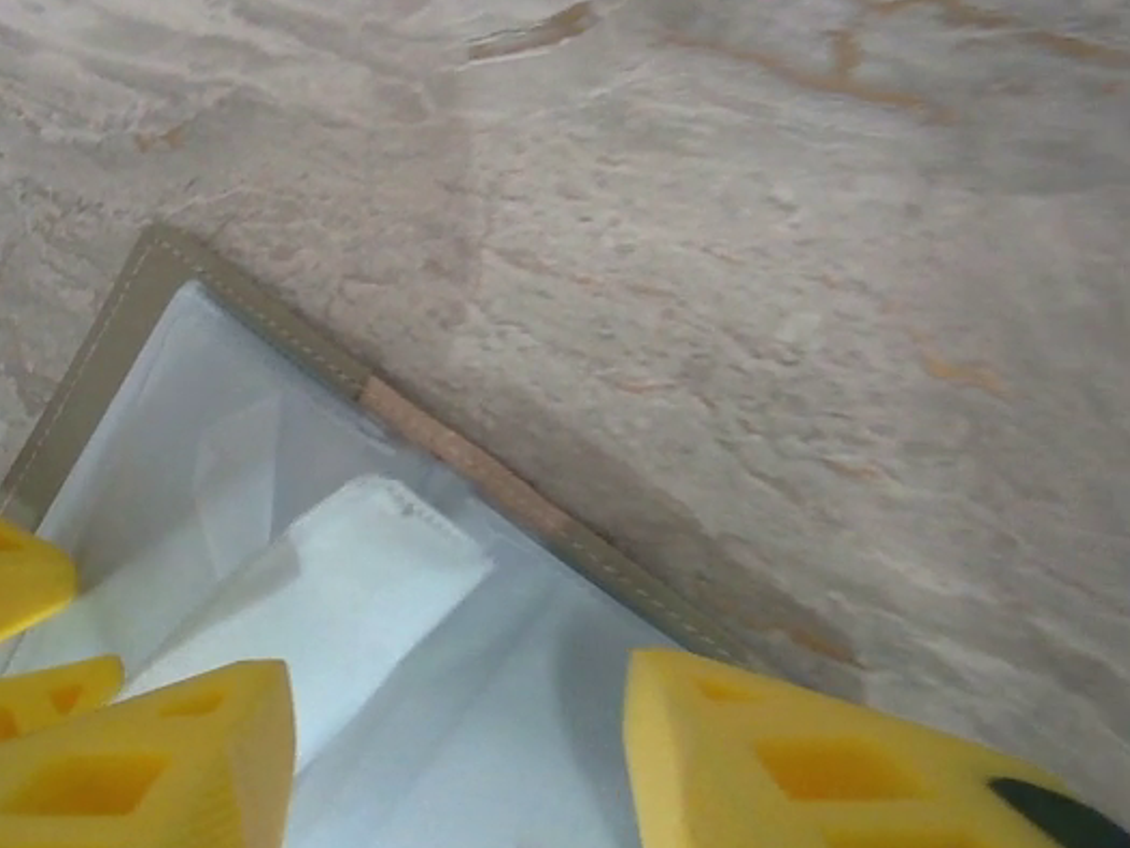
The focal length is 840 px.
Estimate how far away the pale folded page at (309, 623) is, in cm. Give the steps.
Actual size ≈ 3.3 cm
Endpoints: (246, 564), (378, 687)
Size in the image = √((378 − 246)² + (687 − 564)²) = 180 px
Depth = focal length × actual size / size in the image = 840 × 3.3 / 180 = 15.4 cm
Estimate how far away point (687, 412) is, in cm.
13.9
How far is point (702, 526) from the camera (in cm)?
13.7
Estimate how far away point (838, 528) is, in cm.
13.0
